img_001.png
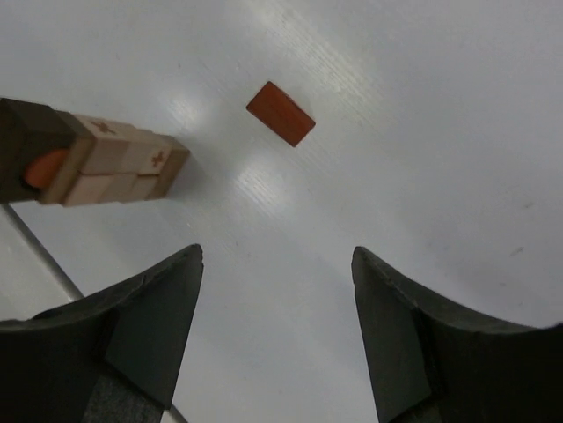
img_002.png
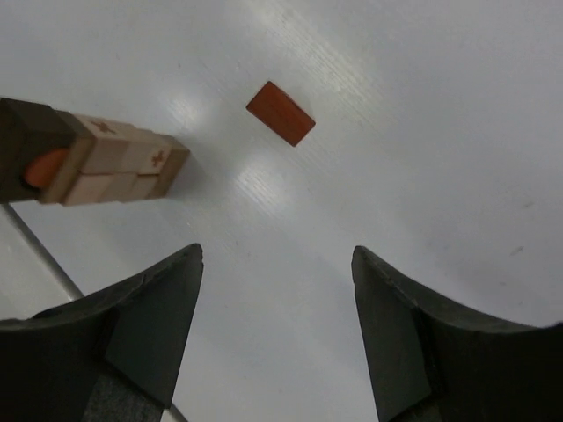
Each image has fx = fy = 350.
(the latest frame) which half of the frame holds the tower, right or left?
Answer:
Left.
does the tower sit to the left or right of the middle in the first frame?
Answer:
Left.
